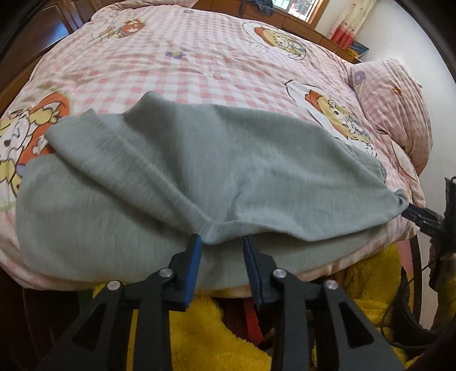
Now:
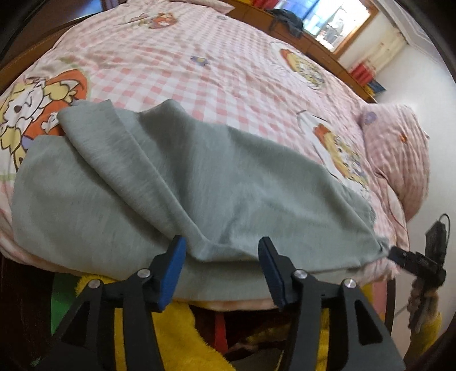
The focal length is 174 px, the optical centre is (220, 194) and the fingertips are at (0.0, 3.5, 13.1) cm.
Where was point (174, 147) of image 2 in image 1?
[161, 136]
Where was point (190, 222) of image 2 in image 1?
[190, 204]
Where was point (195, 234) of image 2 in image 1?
[198, 217]
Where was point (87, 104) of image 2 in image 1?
[70, 118]
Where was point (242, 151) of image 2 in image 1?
[233, 126]
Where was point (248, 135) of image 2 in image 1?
[236, 109]
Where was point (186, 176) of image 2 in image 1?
[178, 161]
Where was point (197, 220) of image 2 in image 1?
[198, 203]
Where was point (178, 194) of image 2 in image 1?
[175, 181]
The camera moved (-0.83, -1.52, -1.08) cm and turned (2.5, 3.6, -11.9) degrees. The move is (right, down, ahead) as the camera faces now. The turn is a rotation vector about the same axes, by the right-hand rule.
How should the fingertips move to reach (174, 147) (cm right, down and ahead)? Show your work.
Same point in image 1: (161, 136)
Lens distortion: too large to triangulate
Depth by eye: about 16.2 cm
Right of the camera: about -4.5 cm
Down from the camera: about -4.6 cm
From the fingertips = (right, down, depth) - fingertips = (-4.5, -4.6, 16.2) - (0.0, 3.5, 13.1) = (-4.5, -8.1, 3.1) cm
Would the fingertips close on that exact spot? no
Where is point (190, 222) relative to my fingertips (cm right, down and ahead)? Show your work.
Same point in image 1: (190, 204)
Lens distortion: small
With the camera's turn undone = (190, 204) rotated by (-2.5, -3.6, 11.9) degrees = (176, 204)
Parallax in y = 204 - 222 = -18 px
Pixels from centre = 204 - 194 = 10 px
Depth = (focal length * move down - pixels from centre * move ahead) / parallax = (174 * (-1.52) - 10 * (-1.08)) / (-18) = (-264.48 - (-10.8)) / (-18) = -253.68 / (-18) = 14.1 cm
Right of the camera = (x - centre x) * depth / focal length = (190 - 220) * 14.1 / 174 = -2.4 cm
Down from the camera = (y - centre y) * depth / focal length = (222 - 194) * 14.1 / 174 = 2.3 cm
From the fingertips = (right, down, depth) - fingertips = (-2.4, 2.3, 14.1) - (0.0, 3.5, 13.1) = (-2.4, -1.2, 1.0) cm
Would the fingertips close on that exact spot? maybe
